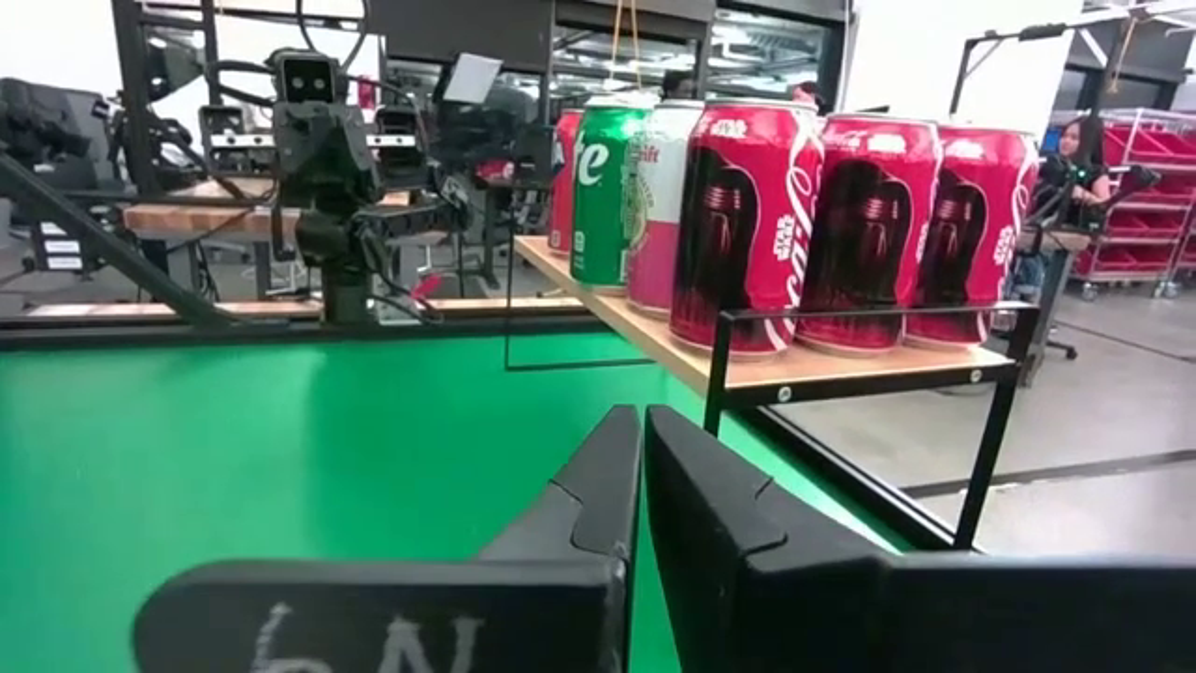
In which direction, rightward or leftward from the camera, would a sideways sweep of the red Coca-Cola can at (882, 148) bring it into contact with the green can at (612, 120)?
1. rightward 2. leftward
2
Looking from the camera, where would a wedge on the green can at (612, 120) stop it from drifting sideways into the red Coca-Cola can at (882, 148), left or right?
1. left 2. right
2
